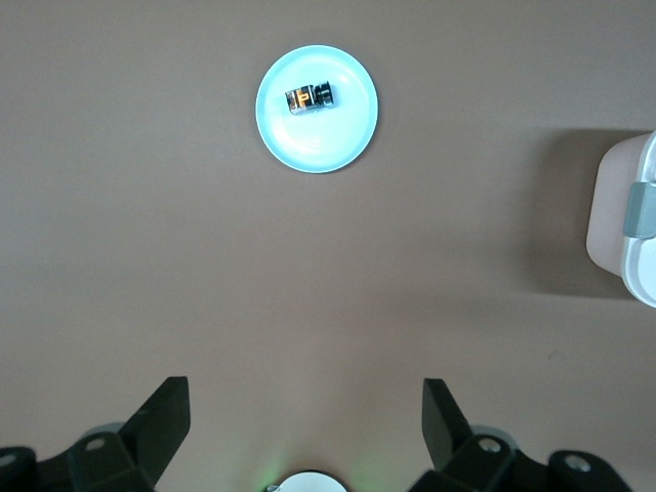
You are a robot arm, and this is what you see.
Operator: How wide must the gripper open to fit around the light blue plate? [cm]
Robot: Roughly 18.5 cm.
